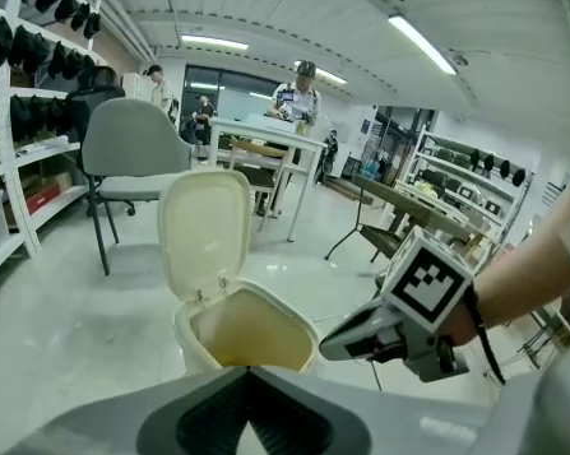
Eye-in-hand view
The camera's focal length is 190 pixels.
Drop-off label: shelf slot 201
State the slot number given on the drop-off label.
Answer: Slot 201
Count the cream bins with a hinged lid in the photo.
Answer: There is one cream bin with a hinged lid.
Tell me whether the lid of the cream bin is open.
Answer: Yes, the lid of the bin is open.
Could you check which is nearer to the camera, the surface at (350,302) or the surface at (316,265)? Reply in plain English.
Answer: Of the surface at (350,302) and the surface at (316,265), nearest the camera position is the surface at (350,302).
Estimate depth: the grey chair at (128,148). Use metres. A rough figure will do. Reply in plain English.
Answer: Along the camera's viewing axis, the grey chair at (128,148) is 0.52 meters out.
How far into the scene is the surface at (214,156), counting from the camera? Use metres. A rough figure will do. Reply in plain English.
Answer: The scene depth at the surface at (214,156) is 1.16 meters.
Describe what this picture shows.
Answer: A wide-angle view of a bright workshop-like room with an open cream bin, a chair, tables, shelves and people in the background, while a hand holds a gripper device with a black-and-white marker on it.
